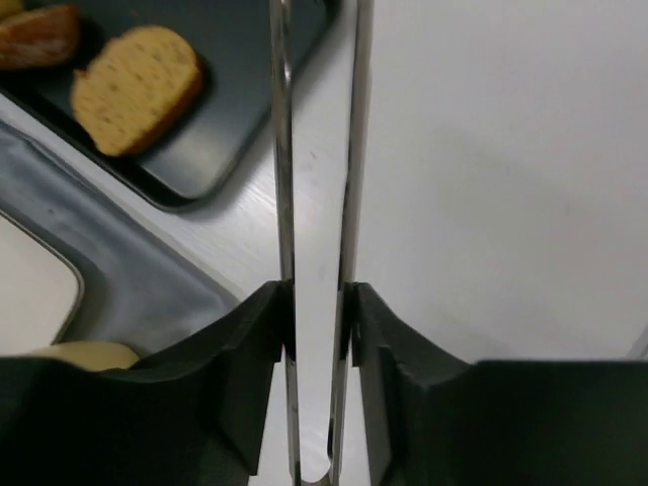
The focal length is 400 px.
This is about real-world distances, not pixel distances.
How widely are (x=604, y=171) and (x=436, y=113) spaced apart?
5.50 inches

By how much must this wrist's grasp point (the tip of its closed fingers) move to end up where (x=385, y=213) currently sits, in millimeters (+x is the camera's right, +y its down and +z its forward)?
(48, -41, 176)

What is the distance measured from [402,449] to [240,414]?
0.142 feet

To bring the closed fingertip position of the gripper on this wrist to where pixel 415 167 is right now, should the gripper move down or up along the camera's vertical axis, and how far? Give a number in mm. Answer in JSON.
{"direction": "up", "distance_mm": 78}

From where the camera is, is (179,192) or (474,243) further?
(179,192)

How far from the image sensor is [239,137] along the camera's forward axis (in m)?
0.338

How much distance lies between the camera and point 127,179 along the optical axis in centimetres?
32.5

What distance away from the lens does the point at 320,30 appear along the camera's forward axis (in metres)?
0.333

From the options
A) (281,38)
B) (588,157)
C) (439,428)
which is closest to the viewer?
(439,428)

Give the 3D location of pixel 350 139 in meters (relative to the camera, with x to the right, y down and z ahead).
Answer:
(0.015, -0.083, 0.328)

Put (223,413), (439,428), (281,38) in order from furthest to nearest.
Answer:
(281,38), (223,413), (439,428)

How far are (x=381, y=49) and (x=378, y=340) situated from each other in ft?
0.991

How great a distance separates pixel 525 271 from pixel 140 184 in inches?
12.69

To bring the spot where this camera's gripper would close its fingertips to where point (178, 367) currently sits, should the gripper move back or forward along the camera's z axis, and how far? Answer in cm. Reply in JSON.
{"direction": "back", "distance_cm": 7.7}

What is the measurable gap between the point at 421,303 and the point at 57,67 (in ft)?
1.254

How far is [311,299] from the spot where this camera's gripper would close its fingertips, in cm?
18.2

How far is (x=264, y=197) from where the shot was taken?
33.4 cm

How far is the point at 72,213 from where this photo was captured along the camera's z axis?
13.42 inches

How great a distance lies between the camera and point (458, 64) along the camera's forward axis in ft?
1.062

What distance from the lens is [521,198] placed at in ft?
1.036

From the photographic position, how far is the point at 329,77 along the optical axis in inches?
13.10

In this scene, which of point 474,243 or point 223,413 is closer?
point 223,413

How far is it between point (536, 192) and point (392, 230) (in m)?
0.118

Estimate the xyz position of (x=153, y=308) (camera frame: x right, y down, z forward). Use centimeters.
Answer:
(-15.1, 5.7, 33.3)

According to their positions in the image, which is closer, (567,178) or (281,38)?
(567,178)

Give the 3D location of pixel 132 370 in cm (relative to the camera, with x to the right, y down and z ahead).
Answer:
(-3.5, 2.3, 7.0)

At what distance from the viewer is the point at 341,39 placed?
33.3cm
